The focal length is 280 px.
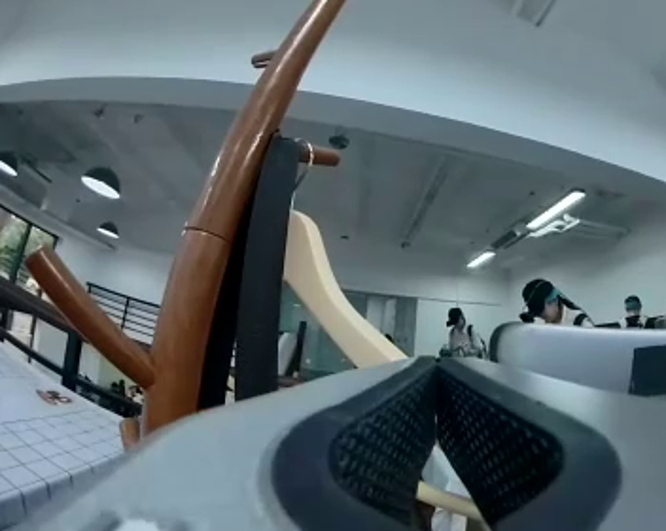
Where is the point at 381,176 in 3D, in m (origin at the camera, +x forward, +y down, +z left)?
(3.657, -1.184, -0.606)

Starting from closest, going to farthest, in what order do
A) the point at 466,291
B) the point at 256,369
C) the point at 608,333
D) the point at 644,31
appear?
1. the point at 608,333
2. the point at 256,369
3. the point at 644,31
4. the point at 466,291

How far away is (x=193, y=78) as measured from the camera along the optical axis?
4.007ft

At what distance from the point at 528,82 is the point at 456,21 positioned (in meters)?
0.645

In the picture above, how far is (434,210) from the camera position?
4.138 meters

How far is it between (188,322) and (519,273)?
229.94 inches

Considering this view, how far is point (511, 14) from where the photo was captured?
1280 millimetres

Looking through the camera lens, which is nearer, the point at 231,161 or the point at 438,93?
the point at 231,161

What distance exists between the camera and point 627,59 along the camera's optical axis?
3.738 feet

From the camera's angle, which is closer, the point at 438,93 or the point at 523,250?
the point at 438,93

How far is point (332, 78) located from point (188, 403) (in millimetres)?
1387

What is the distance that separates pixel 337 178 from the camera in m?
3.914

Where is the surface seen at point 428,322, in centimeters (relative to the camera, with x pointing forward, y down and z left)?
(509.2, 109.5, -171.2)

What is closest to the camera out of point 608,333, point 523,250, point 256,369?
point 608,333

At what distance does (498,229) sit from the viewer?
4.308 metres

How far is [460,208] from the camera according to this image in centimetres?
394.6

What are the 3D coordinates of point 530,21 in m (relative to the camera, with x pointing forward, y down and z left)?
(1.251, -1.774, -1.300)

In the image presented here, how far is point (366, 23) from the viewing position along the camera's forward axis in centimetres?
131.1

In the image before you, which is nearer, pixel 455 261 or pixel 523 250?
pixel 523 250

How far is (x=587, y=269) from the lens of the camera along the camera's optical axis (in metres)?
3.355

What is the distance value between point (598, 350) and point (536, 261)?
565.8 cm

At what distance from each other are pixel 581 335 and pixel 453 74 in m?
1.555

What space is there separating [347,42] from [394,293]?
4.378m
